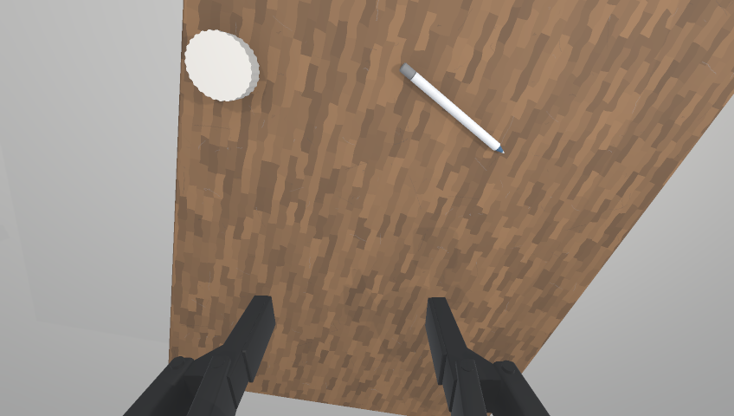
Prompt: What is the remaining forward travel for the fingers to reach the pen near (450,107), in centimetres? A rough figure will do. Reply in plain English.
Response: The approach-axis offset between the TCP and the pen near (450,107) is 18 cm.

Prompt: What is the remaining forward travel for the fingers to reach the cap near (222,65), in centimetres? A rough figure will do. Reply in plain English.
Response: The approach-axis offset between the TCP and the cap near (222,65) is 16 cm.

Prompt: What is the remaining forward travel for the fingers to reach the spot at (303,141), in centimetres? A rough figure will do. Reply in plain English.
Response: The approach-axis offset between the TCP and the spot at (303,141) is 18 cm.

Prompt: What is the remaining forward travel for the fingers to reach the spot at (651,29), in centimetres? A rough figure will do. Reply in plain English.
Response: The approach-axis offset between the TCP and the spot at (651,29) is 20 cm.

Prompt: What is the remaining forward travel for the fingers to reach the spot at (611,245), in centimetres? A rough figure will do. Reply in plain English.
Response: The approach-axis offset between the TCP and the spot at (611,245) is 21 cm.

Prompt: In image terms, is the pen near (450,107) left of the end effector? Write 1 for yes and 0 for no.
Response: 0

